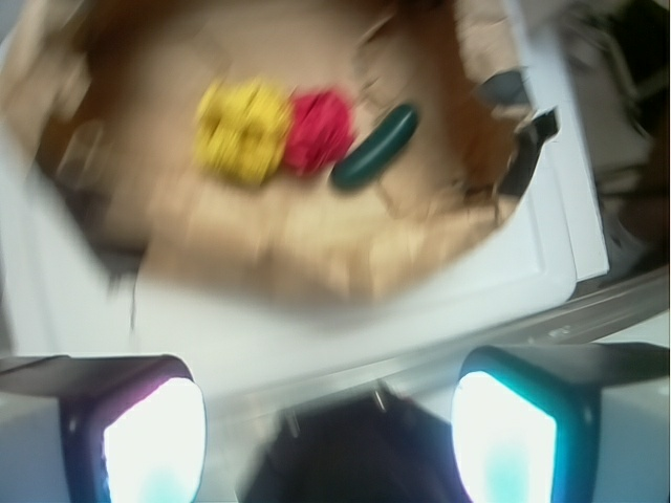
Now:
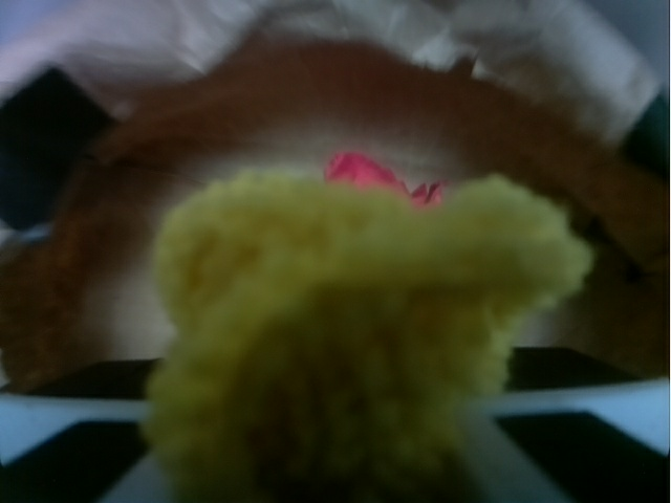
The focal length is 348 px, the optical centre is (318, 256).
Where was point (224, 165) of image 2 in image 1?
[162, 24]
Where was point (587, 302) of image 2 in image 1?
[421, 36]
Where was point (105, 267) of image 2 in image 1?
[103, 113]
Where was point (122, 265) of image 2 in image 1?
[114, 107]
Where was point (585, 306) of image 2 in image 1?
[421, 39]
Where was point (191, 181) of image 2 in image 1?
[143, 40]
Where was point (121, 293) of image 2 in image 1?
[119, 125]
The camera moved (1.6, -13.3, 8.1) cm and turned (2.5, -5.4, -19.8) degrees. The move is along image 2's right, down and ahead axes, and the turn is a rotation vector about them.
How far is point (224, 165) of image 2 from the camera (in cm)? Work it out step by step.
In image 1: (162, 24)
Lens distortion: too large to triangulate
Estimated depth ≈ 16.2 cm
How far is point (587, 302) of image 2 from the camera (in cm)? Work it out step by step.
In image 1: (421, 36)
Lens distortion: too large to triangulate
Estimated depth ≈ 15.8 cm
